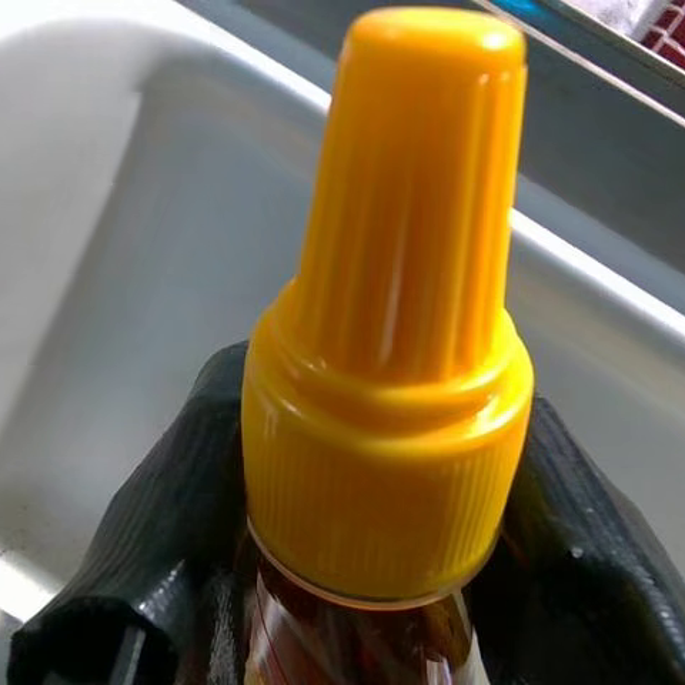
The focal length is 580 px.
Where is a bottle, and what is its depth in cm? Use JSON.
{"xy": [396, 370], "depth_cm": 5.4}
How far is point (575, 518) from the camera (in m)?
0.057
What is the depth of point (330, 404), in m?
0.055
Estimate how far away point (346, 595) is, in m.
0.061
